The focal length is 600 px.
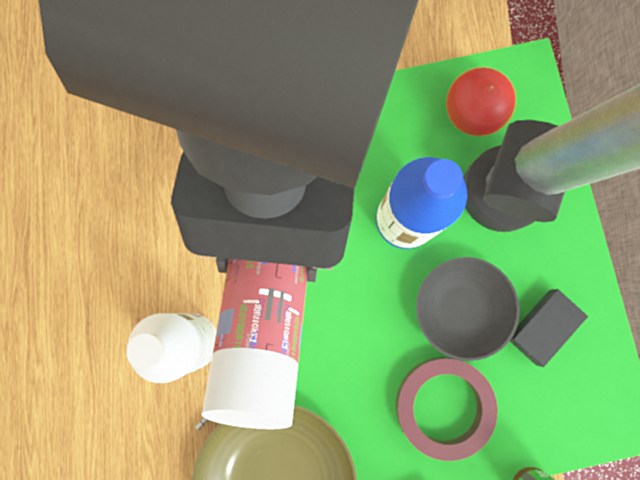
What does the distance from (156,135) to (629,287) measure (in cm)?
95.1

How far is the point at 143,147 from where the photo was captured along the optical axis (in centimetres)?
71.9

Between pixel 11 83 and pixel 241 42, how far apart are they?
656 millimetres

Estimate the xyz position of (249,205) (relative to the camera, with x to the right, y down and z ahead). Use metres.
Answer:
(-0.039, -0.019, 0.328)

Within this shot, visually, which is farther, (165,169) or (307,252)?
(165,169)

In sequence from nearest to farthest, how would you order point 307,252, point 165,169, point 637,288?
point 307,252 → point 165,169 → point 637,288

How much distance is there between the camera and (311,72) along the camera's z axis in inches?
7.47

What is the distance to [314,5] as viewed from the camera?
184 mm

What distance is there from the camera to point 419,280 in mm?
698

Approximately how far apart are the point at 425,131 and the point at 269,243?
1.366 ft

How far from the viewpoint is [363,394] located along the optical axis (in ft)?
2.24

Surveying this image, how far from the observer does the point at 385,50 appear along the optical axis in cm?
18.5

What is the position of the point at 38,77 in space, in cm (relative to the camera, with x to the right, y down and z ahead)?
(-34.4, -19.9, 72.9)

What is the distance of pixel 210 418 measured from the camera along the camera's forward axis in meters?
0.41

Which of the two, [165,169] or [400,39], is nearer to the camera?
[400,39]

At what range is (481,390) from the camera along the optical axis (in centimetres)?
65.9

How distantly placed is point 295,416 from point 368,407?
85mm
